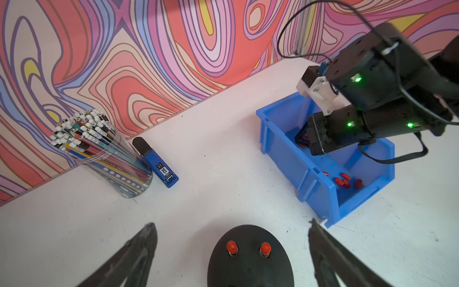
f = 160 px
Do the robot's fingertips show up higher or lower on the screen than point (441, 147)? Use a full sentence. In the frame, the robot's fingertips appear lower than point (441, 147).
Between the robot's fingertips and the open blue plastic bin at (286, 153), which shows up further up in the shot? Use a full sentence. In the shot, the open blue plastic bin at (286, 153) appears further up.
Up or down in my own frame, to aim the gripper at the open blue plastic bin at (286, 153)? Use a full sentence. In the end effector's frame, pointing straight at the open blue plastic bin at (286, 153) requires the gripper to move down.
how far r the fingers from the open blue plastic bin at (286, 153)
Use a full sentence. Right now, the open blue plastic bin at (286, 153) is 26.4 cm from the gripper tips.
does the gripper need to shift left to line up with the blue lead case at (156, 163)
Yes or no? Yes
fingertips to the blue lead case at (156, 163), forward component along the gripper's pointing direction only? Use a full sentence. The fingertips would draw level with the blue lead case at (156, 163) after a forward move of 26.0 cm.
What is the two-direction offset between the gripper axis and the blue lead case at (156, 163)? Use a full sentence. The sideways and vertical offset from the gripper's axis to the blue lead case at (156, 163) is 17.9 cm left and 13.3 cm down.
